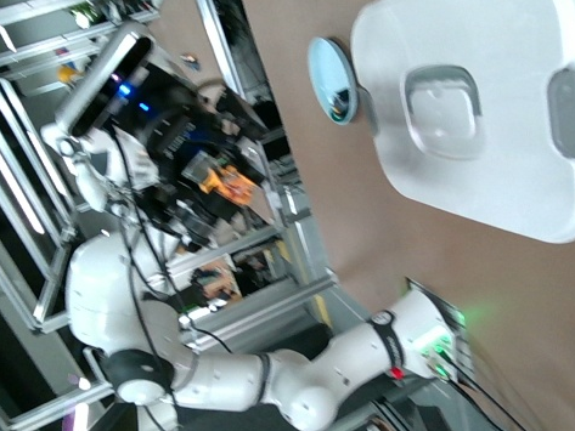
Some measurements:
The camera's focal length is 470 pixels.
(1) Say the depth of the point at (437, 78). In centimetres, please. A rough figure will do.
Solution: 46 cm
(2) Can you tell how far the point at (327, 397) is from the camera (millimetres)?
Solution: 863 mm
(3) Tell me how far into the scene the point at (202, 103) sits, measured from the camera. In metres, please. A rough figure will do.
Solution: 0.41 m
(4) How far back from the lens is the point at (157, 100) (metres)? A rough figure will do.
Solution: 0.40 m
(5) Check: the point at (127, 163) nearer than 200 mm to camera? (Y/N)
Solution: N
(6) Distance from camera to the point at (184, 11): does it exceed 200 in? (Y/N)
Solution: N
